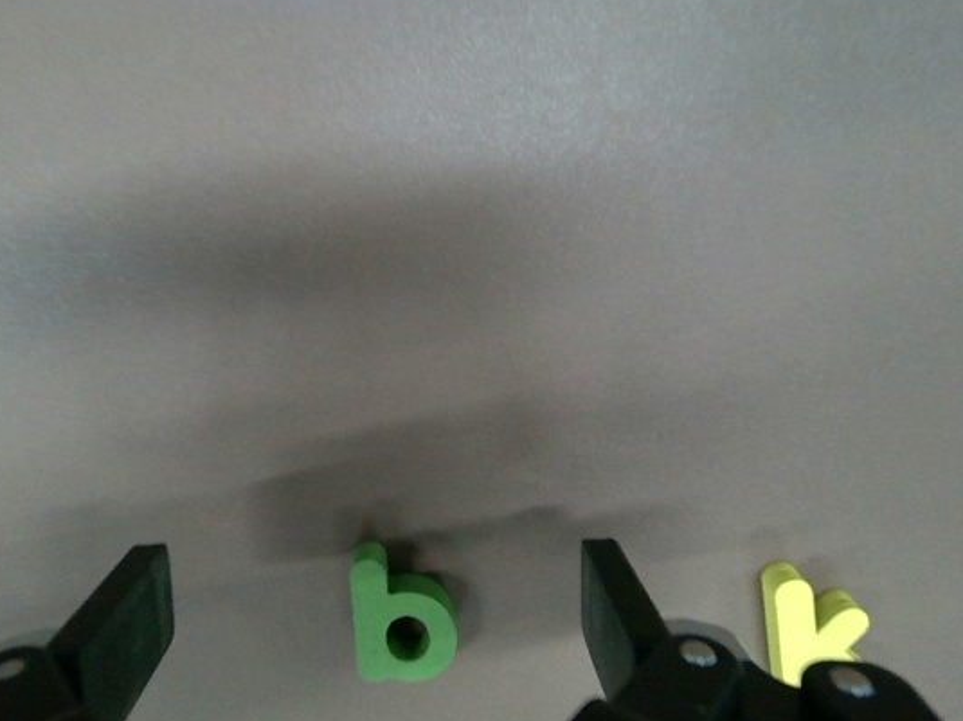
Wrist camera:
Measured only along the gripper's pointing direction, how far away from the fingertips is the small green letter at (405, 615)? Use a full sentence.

The approach depth from the fingertips to the small green letter at (405, 615) is about 0.2 in.

